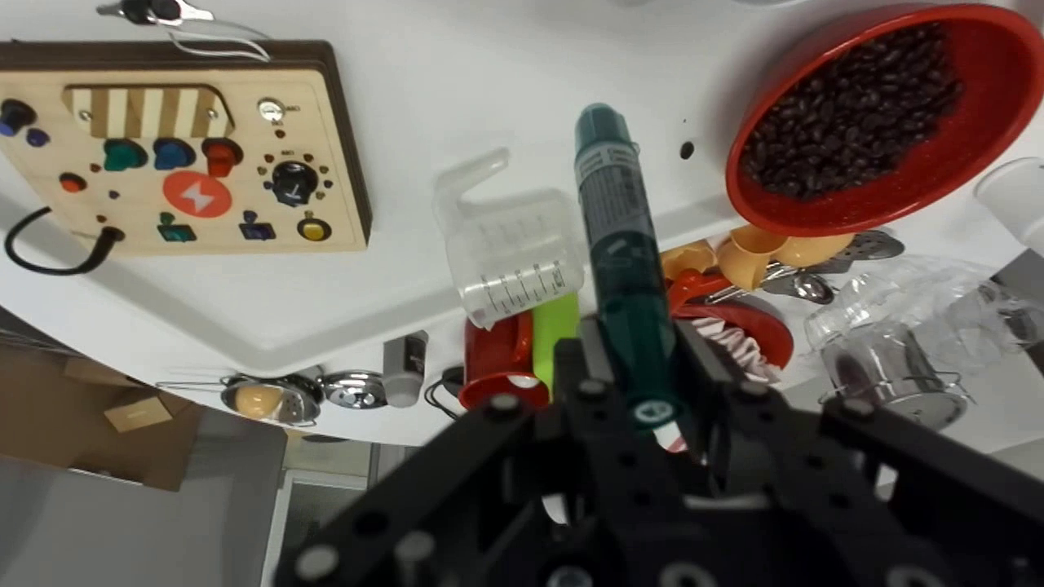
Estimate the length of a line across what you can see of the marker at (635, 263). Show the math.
Actual size ≈ 1.9 cm
Edges: (592, 271), (660, 259)
Size in pixels = √((660 - 592)² + (271 - 259)²) = 69 px
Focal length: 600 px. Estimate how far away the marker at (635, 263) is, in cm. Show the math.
Distance = focal length × actual size / size in pixels = 600 × 1.9 / 69 = 16.5 cm
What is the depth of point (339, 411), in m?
0.736
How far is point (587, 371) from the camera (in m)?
0.142
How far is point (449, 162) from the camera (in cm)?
41.5
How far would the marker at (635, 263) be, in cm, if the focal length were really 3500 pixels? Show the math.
Distance = focal length × actual size / size in pixels = 3500 × 1.9 / 69 = 96.4 cm
